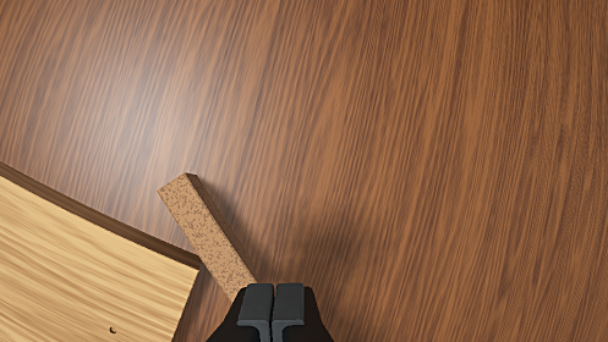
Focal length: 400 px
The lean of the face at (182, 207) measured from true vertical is 90 degrees.
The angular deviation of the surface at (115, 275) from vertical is 90 degrees.
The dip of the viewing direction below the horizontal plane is 79 degrees.
